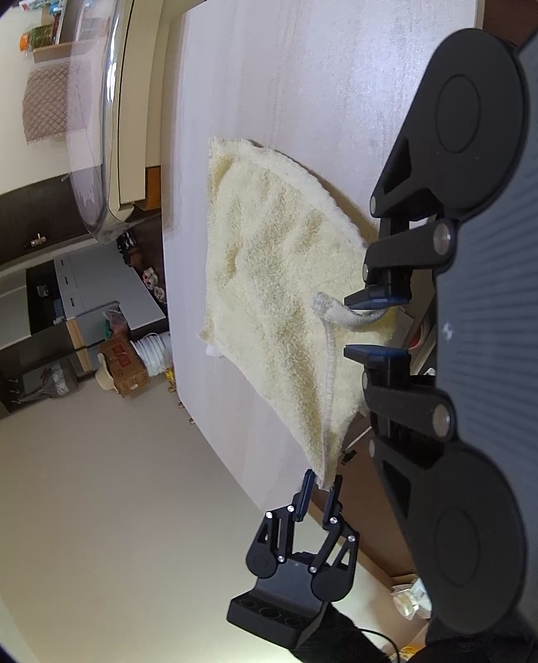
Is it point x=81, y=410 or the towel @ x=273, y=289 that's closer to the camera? The towel @ x=273, y=289.
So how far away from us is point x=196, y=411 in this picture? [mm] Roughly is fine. Point x=196, y=411 sits about 649 mm away.
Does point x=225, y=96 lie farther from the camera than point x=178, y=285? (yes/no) No
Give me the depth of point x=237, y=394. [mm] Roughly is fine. Point x=237, y=394 sits about 432 mm away.
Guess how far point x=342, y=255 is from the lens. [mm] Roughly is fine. That's 177 mm.
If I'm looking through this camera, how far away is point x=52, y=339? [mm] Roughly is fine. The depth is 2033 mm.
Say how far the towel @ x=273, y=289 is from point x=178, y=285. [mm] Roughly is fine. Somewhere around 276 mm.
